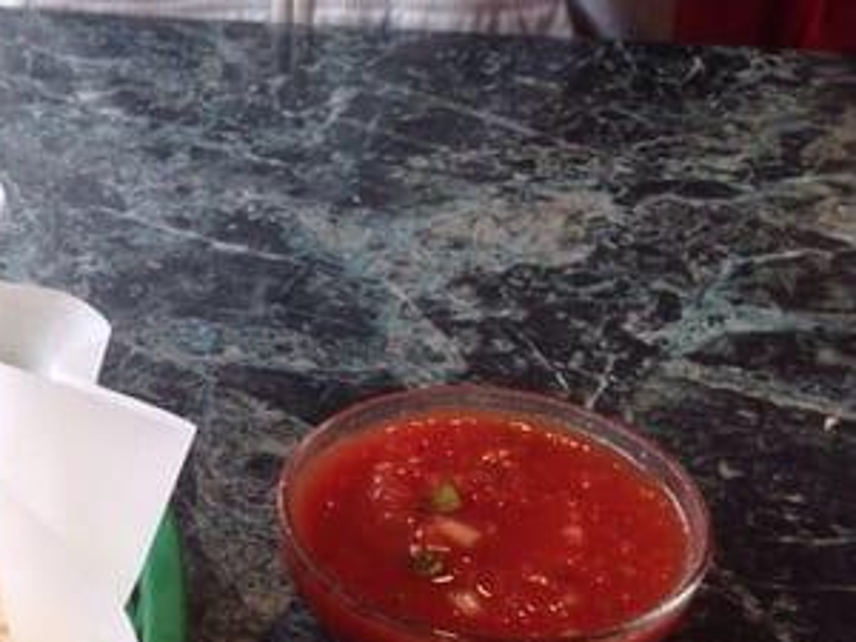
the glass bowl rim at (537,412) camera distance (centimetres):
63.5
